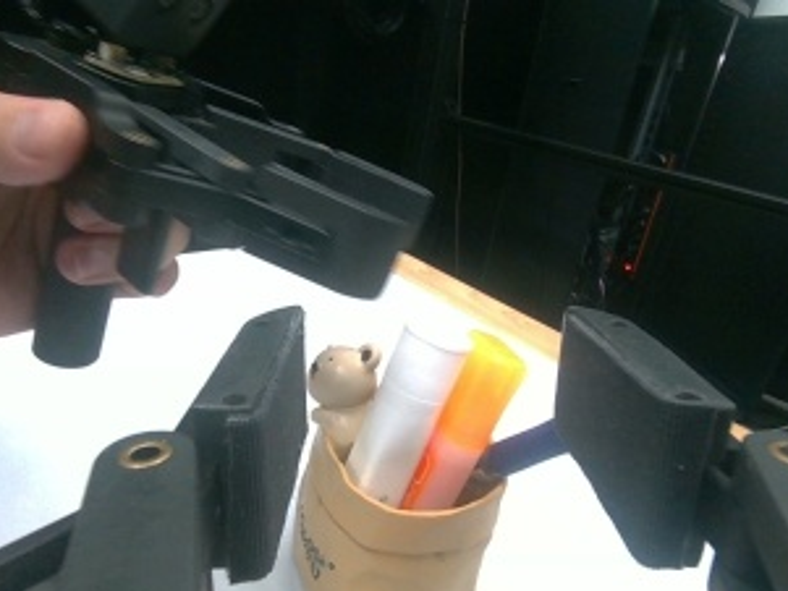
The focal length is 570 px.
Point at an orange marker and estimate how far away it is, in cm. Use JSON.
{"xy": [493, 372], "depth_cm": 18.8}
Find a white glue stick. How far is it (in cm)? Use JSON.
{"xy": [430, 351], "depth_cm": 18.2}
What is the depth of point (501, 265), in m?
1.549
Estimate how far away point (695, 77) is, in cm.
190.2
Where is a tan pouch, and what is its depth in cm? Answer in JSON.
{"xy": [388, 560], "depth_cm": 18.8}
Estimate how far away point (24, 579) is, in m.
0.058
